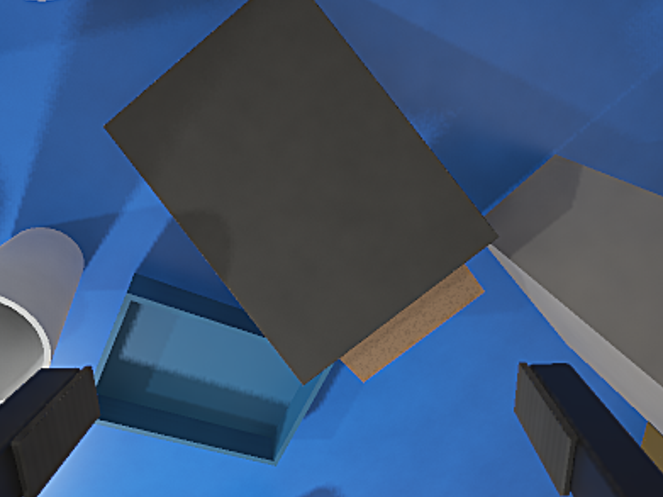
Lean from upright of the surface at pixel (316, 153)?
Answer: around 63°
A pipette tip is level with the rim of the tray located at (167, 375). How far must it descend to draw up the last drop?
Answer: around 0.03 metres
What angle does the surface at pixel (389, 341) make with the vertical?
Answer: around 90°
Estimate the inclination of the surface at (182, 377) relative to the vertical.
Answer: around 90°
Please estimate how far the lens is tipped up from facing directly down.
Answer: around 24°
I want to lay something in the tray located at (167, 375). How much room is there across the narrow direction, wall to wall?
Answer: around 0.10 metres
